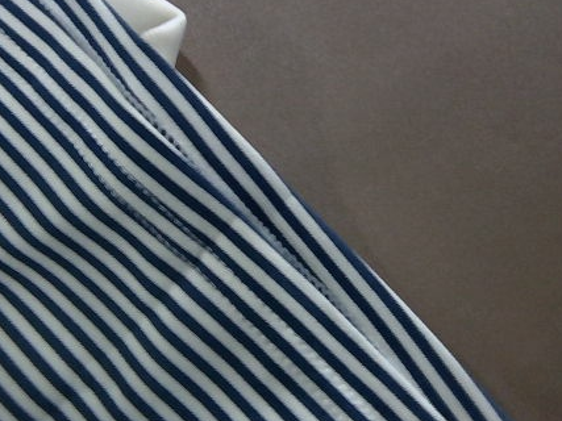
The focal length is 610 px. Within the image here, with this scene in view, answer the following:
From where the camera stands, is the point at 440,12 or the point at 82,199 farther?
the point at 440,12

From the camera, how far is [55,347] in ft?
0.543

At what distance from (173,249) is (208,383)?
0.121 feet

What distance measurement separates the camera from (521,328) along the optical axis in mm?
173

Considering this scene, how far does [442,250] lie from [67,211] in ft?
0.344

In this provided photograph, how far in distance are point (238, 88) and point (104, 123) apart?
0.140 ft

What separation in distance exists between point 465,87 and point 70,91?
116 millimetres

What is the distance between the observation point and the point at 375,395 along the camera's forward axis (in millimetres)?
164

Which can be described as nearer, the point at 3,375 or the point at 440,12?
the point at 3,375

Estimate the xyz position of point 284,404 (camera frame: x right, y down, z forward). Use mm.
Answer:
(1, 51, 164)

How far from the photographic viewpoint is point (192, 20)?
0.189m

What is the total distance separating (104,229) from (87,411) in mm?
48

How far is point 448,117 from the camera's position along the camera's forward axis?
18.2cm

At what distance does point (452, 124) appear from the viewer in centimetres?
18.2

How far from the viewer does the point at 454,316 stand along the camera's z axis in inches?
6.82

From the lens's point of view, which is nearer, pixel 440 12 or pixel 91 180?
pixel 91 180

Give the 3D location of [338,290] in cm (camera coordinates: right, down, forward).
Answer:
(1.6, 2.2, 17.0)

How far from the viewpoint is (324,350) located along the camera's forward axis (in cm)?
16.5

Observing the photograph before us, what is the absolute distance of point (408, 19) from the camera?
0.188 m

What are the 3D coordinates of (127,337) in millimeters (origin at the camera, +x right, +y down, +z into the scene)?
(-42, 34, 166)

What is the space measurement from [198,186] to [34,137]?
1.93 inches
